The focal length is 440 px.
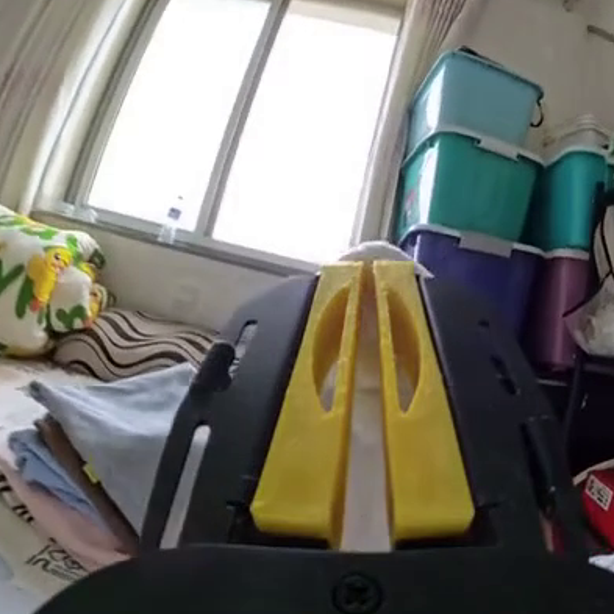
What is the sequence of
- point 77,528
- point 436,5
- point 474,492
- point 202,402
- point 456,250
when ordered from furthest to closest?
point 436,5
point 456,250
point 77,528
point 202,402
point 474,492

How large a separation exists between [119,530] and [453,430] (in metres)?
0.584

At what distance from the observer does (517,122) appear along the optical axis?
117.7 cm

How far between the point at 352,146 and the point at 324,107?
252mm

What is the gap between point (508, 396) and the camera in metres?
0.078

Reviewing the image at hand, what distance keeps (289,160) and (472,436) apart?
2.022 m

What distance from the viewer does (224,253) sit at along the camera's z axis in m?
1.777

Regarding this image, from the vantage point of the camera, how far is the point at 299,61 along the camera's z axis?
2000 millimetres

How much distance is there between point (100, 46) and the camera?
6.106 ft

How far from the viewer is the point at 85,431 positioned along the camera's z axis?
569 millimetres

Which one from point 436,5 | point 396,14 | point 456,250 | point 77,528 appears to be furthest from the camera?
point 396,14

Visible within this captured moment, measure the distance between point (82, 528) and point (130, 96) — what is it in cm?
217.6

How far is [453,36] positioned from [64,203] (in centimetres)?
196.4

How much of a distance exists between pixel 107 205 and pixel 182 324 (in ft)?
2.689

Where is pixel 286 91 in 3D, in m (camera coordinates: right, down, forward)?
(-0.123, -1.049, 1.990)

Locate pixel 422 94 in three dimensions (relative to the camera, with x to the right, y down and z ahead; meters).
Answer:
(0.410, -0.773, 1.434)

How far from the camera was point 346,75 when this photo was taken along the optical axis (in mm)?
1971

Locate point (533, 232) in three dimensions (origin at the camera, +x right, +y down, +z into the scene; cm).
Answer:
(69.2, -22.1, 121.0)

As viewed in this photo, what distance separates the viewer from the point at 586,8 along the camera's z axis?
166.6 cm

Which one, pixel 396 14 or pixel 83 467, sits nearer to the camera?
pixel 83 467

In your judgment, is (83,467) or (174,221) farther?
(174,221)

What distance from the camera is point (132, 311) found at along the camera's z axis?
167.2cm

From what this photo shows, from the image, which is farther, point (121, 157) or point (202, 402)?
point (121, 157)
